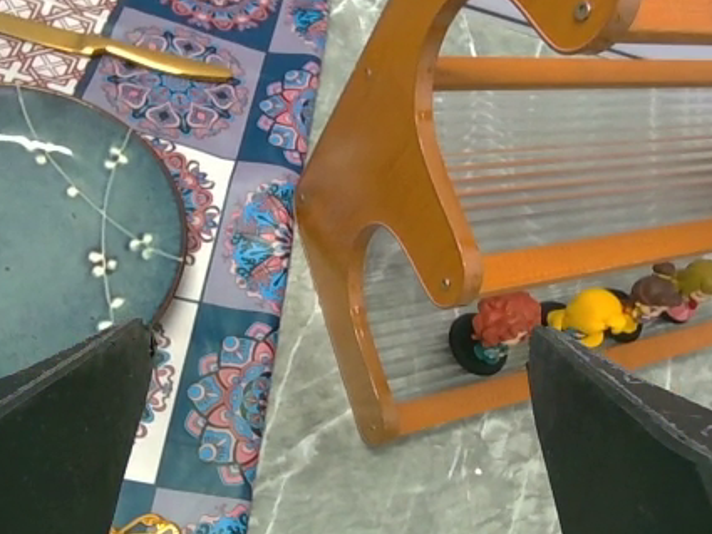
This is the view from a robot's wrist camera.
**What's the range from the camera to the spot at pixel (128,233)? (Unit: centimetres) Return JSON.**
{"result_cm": 42.1}

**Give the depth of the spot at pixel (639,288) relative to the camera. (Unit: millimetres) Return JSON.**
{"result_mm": 487}

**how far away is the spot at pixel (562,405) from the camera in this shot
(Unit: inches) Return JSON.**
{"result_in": 4.8}

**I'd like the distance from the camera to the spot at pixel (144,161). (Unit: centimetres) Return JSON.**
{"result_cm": 43.6}

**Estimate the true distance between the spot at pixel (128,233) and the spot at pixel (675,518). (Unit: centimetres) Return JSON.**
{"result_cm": 39.3}

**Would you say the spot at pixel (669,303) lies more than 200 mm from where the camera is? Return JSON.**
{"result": true}

